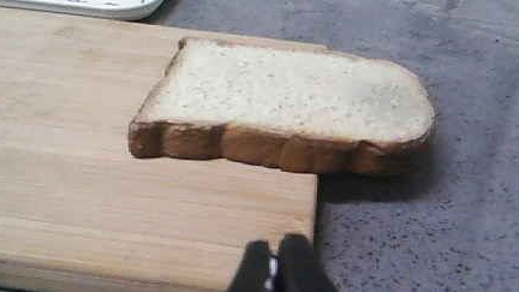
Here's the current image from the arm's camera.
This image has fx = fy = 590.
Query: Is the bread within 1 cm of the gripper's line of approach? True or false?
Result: False.
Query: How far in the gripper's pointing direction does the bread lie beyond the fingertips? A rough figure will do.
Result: 17 cm.
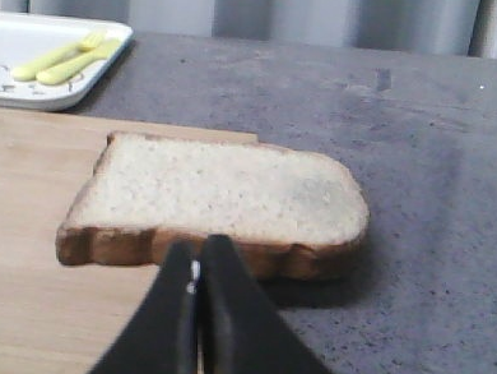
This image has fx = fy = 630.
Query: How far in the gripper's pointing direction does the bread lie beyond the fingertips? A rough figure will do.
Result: 17 cm.
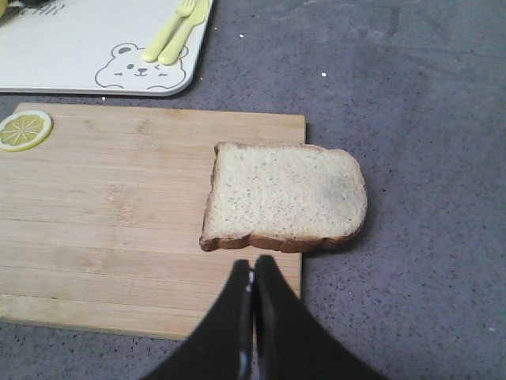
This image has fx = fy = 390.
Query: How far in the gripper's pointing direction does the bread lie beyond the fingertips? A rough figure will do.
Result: 22 cm.
